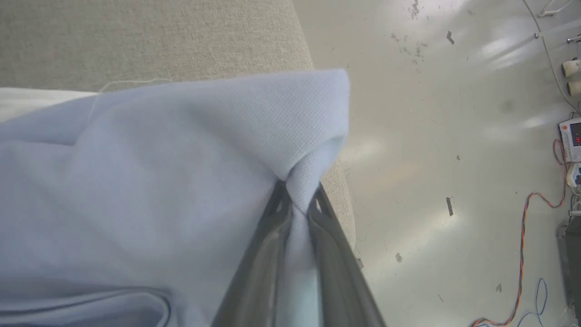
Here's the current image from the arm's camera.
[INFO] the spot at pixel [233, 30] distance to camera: 0.19 meters
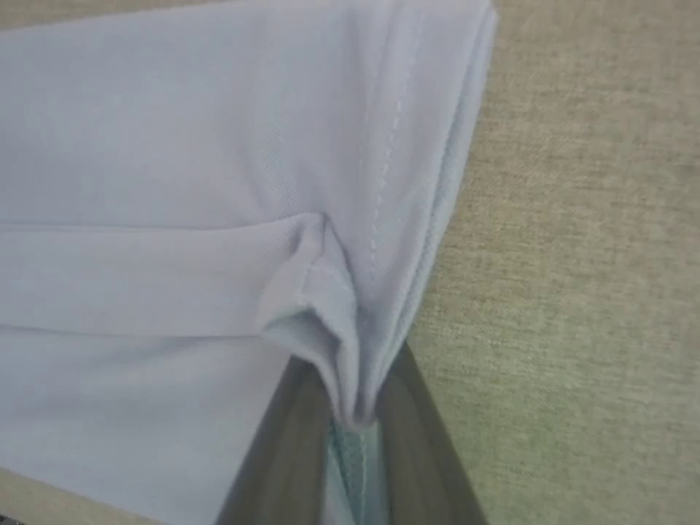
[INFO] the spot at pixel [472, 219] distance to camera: 0.09 meters
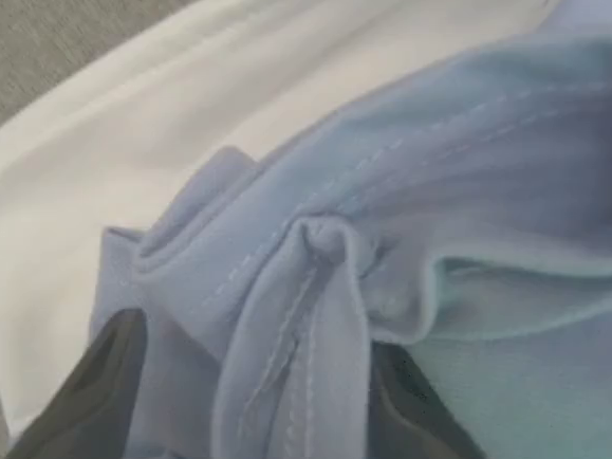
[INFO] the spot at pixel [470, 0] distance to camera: 0.13 meters
